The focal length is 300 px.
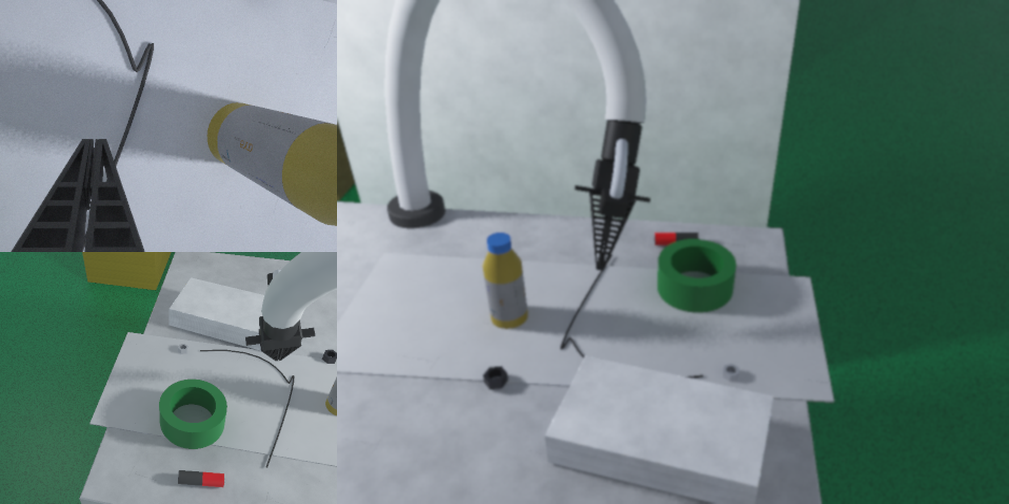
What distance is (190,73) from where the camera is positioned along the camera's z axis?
222 millimetres

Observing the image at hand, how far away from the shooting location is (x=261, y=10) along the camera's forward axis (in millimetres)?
233

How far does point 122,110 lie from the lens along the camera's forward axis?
8.21 inches

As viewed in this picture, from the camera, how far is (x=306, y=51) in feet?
0.843

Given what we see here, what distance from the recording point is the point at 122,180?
0.220 metres

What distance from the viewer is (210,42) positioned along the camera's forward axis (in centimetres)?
22.3
